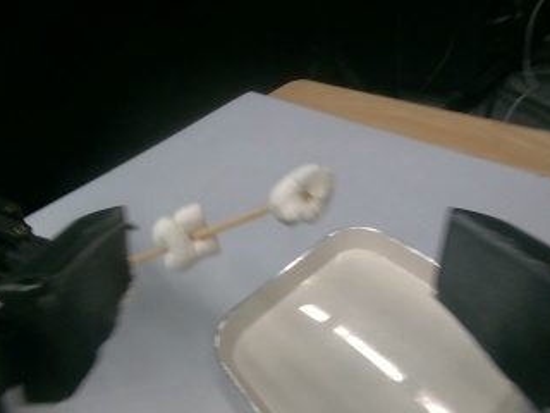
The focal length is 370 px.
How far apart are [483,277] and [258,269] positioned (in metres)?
0.23

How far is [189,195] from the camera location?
404 mm

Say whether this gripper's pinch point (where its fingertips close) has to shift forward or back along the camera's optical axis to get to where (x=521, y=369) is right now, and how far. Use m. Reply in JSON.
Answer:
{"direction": "back", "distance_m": 0.037}

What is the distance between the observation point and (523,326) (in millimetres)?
75

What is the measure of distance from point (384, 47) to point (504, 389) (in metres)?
1.44

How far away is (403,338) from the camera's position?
0.24m

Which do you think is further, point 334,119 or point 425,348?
point 334,119

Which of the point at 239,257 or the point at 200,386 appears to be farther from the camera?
the point at 239,257

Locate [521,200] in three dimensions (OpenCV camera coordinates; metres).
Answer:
(0.192, -0.005, 0.307)

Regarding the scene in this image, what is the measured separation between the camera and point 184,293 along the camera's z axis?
0.986ft

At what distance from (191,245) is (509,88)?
6.117 feet

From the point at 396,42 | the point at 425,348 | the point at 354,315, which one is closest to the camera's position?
the point at 425,348

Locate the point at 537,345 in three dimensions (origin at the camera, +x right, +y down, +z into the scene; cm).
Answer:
(4.8, 2.5, 7.2)

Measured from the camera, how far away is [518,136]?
39.7 cm

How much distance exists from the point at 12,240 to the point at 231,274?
0.550 feet

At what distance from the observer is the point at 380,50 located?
4.729 ft

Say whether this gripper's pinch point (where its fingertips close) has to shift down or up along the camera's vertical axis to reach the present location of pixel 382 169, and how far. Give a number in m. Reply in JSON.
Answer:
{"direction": "up", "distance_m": 0.044}

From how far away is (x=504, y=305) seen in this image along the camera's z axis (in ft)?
0.26

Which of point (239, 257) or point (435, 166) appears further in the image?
point (435, 166)

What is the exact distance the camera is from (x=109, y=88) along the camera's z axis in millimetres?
829

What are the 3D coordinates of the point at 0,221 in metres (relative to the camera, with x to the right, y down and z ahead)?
(-0.139, 0.007, 0.177)

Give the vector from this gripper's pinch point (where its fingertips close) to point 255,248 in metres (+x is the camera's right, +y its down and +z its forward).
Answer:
(-0.017, 0.028, 0.211)

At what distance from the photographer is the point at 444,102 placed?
156.5cm

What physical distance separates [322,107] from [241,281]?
12.52 inches

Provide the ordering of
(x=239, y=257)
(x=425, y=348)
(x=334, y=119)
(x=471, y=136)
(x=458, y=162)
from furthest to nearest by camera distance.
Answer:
(x=334, y=119) → (x=471, y=136) → (x=458, y=162) → (x=239, y=257) → (x=425, y=348)

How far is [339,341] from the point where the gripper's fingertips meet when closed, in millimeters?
159

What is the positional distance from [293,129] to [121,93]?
22.47 inches
